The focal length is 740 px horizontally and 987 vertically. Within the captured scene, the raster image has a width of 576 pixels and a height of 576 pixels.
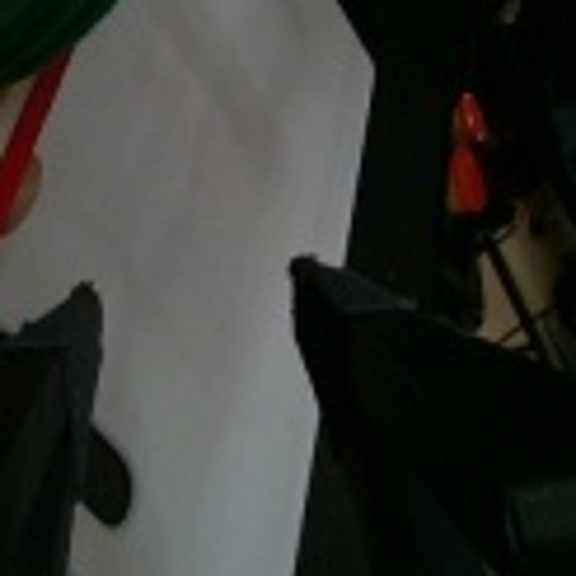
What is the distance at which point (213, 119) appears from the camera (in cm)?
38.8

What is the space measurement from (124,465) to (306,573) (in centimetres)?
12.2

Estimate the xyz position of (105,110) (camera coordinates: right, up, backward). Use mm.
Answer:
(-84, 61, -326)

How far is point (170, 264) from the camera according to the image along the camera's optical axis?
1.126ft

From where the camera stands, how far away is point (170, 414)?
0.33 metres

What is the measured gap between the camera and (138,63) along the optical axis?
0.35 metres

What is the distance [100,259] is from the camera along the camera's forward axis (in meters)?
0.31

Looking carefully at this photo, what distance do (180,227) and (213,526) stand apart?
4.12 inches

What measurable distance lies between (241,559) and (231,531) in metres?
0.01

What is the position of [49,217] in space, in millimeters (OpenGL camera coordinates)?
(-98, 21, -291)

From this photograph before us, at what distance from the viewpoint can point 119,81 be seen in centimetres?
33.6

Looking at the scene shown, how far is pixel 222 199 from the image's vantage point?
38.2 centimetres

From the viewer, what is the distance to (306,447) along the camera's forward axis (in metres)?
0.40

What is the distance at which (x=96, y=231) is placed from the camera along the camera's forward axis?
31.1cm

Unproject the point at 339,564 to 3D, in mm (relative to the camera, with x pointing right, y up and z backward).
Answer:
(25, -108, -404)

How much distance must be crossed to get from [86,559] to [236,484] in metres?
0.09
